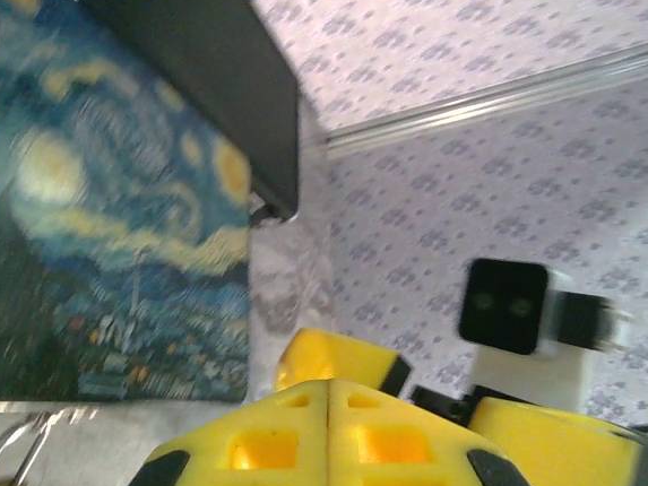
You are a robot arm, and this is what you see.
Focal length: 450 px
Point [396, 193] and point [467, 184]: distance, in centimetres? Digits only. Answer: 13.0
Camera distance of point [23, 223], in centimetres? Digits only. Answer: 16.0
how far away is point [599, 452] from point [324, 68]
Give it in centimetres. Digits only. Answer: 73.5
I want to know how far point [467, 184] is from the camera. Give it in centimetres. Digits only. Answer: 80.2
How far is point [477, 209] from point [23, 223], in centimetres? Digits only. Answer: 72.9
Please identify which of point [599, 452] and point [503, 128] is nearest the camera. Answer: point [599, 452]
